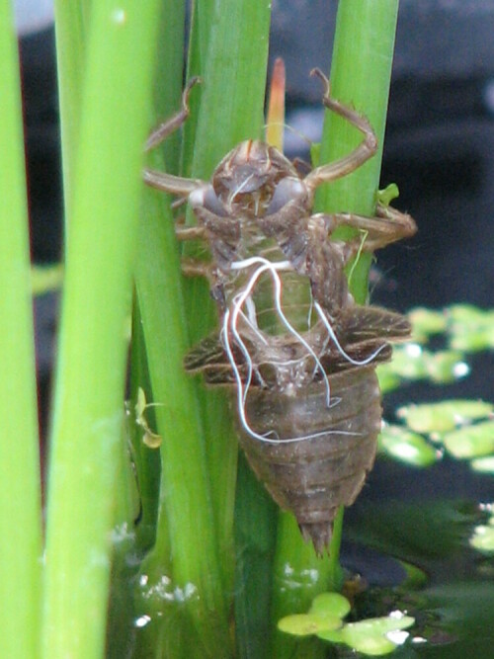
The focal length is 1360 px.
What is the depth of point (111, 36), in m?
0.057
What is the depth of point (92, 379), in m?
0.059
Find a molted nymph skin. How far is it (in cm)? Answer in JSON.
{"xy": [290, 320], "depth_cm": 8.3}
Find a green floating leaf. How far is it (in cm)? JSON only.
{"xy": [308, 623], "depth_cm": 8.6}
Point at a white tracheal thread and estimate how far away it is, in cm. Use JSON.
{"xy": [253, 322], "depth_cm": 8.1}
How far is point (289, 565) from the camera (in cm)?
8.7
